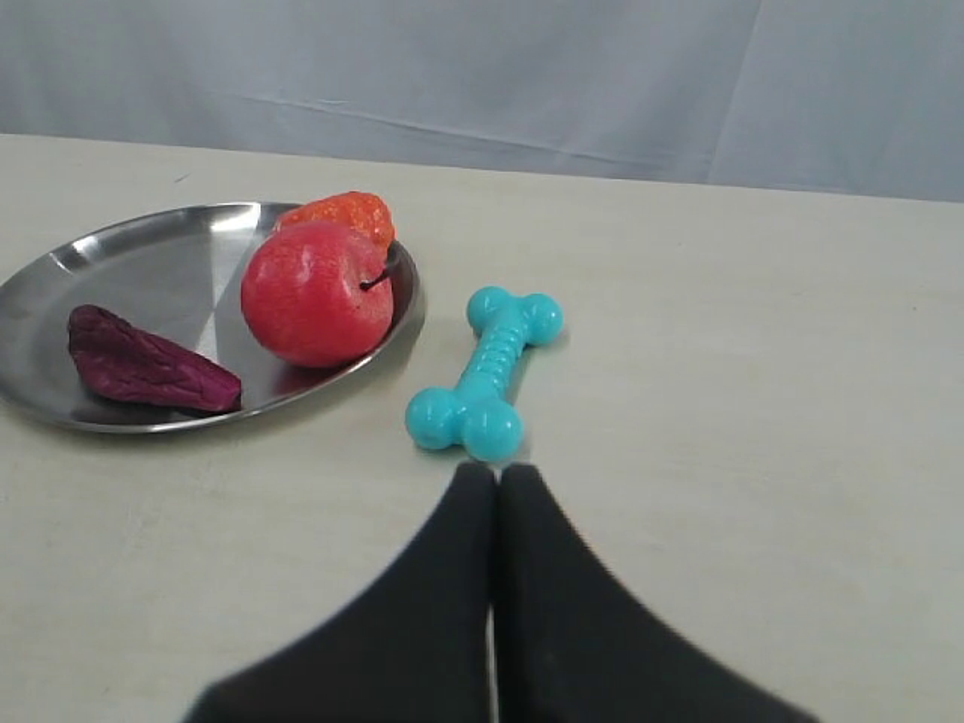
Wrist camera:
**Question:** A speaker who always confuses left and right asks for 'the right one' of the bone and the red apple in this picture. Which do they actually want, the red apple or the bone?
**Answer:** the red apple

**Question:** If this photo were flipped horizontally, left to right, would the bone be on the left or right side of the red apple?
**Answer:** left

**Question:** Measured horizontally, which side edge of the photo is a longer distance from the silver plate at x=166, y=270: left or right?
**Answer:** right

